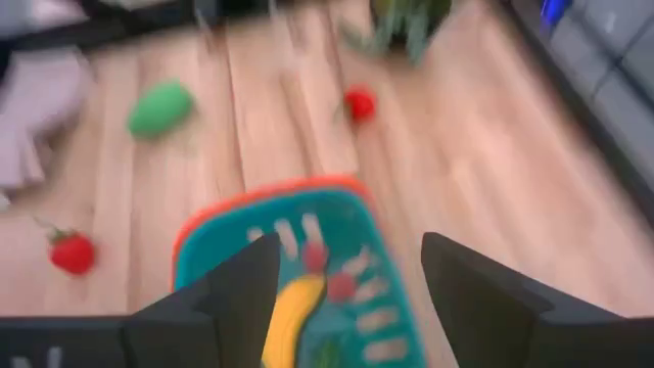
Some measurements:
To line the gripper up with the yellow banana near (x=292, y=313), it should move 0.04 m left and 0.16 m down.
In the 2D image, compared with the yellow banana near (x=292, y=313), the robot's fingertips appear higher.
